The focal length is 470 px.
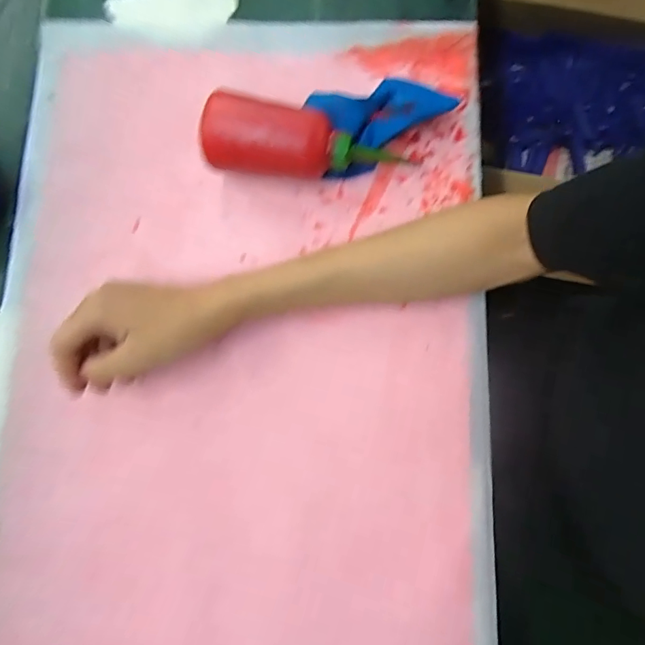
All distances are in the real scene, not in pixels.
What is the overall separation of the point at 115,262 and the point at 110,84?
0.164 m

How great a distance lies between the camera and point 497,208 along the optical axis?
0.312m

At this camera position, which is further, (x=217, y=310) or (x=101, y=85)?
(x=101, y=85)

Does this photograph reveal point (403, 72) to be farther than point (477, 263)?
Yes

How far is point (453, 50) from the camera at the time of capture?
1.282 ft

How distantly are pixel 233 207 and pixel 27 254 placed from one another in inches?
6.93

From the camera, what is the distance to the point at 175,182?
0.411 m

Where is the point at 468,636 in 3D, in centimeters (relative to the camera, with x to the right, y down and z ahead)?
(11.4, 23.6, 37.0)

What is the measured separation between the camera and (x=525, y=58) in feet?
2.908

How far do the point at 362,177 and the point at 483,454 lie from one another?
25.0cm

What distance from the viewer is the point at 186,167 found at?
41.0 cm

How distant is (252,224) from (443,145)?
180 millimetres

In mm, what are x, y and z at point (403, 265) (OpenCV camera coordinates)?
(61, -44, 337)

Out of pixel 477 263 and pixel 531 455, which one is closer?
pixel 477 263

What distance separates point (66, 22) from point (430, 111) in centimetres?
35.0

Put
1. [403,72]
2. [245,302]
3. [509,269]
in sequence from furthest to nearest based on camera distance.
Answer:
[403,72] → [245,302] → [509,269]

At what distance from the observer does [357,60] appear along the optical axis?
399mm

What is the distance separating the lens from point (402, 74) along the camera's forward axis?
0.396 m

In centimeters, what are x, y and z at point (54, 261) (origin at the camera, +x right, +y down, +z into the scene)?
(-21.9, -5.5, 42.4)

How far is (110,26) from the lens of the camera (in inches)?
17.20

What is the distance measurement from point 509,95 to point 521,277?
0.760m

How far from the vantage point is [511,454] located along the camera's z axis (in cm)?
36.9

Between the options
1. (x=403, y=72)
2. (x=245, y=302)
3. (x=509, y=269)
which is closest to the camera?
(x=509, y=269)
